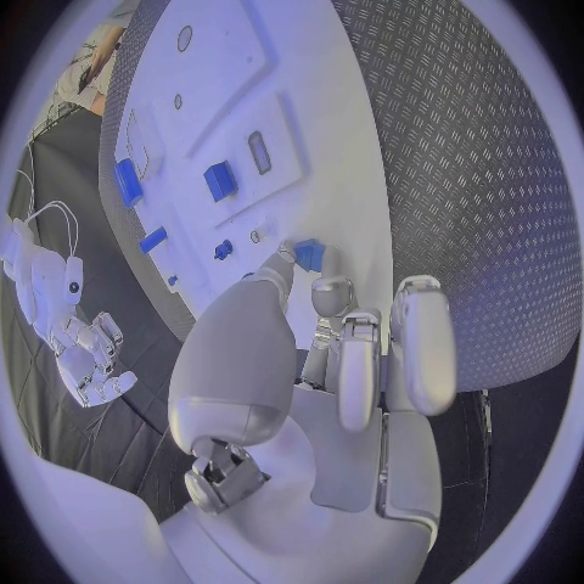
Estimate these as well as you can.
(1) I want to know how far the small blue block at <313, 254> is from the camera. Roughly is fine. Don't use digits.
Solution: five inches
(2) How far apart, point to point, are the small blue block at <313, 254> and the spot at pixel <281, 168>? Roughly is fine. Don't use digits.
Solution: two inches
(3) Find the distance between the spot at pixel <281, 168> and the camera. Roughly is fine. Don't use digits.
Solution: four inches
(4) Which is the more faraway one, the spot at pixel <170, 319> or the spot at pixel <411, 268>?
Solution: the spot at pixel <170, 319>
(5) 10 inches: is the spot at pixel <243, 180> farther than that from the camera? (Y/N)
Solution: N
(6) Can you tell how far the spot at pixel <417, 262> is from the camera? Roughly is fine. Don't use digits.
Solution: four inches
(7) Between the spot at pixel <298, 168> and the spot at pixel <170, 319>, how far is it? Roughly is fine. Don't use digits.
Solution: nineteen inches
